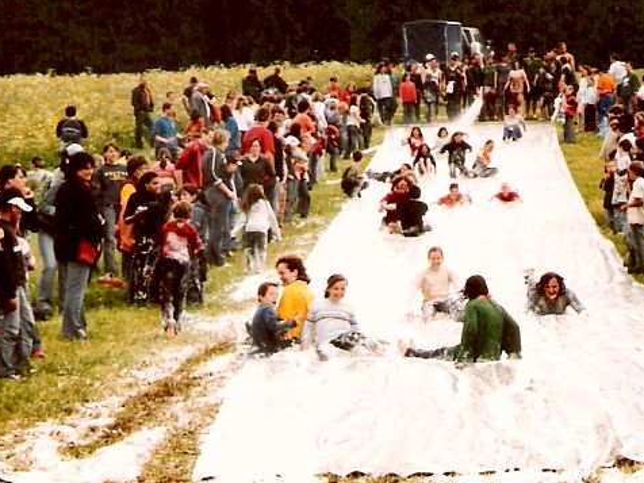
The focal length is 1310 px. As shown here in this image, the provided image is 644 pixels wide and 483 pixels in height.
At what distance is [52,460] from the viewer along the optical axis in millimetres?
9753

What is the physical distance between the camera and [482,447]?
31.8ft

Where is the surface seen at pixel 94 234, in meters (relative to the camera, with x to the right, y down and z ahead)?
(-2.35, -0.07, 13.53)

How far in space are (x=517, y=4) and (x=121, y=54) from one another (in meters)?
22.3

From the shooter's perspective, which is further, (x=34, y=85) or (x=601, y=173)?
(x=34, y=85)

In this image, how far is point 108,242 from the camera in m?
16.8

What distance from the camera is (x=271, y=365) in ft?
40.6

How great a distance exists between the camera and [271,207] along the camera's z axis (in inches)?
770

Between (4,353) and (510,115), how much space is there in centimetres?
2108

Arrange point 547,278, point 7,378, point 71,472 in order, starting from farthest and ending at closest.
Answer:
1. point 547,278
2. point 7,378
3. point 71,472

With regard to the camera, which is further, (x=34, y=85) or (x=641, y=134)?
(x=34, y=85)

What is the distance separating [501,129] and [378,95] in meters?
3.88

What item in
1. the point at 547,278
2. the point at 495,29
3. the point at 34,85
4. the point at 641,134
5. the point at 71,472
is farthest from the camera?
the point at 495,29

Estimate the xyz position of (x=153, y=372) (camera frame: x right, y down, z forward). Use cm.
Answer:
(-161, 126, 1251)

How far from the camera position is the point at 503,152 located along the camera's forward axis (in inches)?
1175

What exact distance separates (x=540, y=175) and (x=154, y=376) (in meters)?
15.8

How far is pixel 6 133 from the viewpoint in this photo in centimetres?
2588

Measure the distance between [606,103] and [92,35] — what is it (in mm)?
44172

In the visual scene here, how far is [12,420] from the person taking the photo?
10780mm

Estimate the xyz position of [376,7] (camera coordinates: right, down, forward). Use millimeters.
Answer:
(2674, -11415, 63760)

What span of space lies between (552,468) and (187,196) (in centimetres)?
736

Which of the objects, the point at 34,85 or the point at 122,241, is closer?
the point at 122,241

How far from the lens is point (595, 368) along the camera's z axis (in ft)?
40.5
